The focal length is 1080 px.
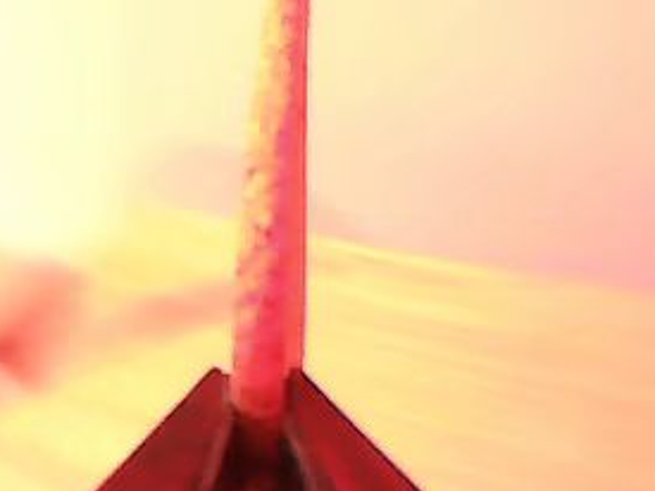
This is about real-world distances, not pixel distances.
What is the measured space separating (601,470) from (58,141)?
555mm

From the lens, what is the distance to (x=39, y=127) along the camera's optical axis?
34.61 inches

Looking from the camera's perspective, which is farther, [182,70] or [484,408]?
[182,70]

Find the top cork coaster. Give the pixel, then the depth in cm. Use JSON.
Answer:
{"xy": [275, 175], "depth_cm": 14.7}

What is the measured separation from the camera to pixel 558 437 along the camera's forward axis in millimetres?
497

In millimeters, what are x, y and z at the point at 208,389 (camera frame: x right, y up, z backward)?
(-14, -17, -125)

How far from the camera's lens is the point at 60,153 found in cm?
88.2

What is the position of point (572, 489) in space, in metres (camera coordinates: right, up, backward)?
(0.100, -0.100, -0.464)

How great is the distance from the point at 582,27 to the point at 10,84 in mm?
466

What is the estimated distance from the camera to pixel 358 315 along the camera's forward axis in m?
0.614

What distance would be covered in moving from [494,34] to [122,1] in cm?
27.9

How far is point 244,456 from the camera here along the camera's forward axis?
0.406 feet

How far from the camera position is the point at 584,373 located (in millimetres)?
541

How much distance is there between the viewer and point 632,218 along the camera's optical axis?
2.292 feet

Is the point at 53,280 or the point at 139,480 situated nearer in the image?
the point at 139,480

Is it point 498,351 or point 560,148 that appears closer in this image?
point 498,351

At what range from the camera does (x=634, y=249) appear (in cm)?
70.7

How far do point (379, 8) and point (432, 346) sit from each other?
0.242 m
